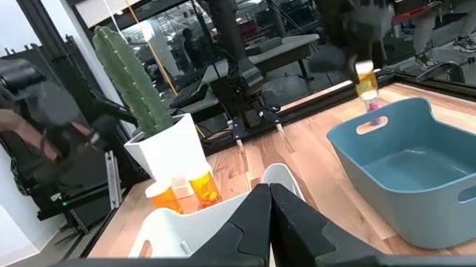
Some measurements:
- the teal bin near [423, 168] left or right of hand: right
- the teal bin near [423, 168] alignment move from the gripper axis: right: 0.224 meters, down: 0.112 meters
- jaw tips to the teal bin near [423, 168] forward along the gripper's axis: 0.258 meters
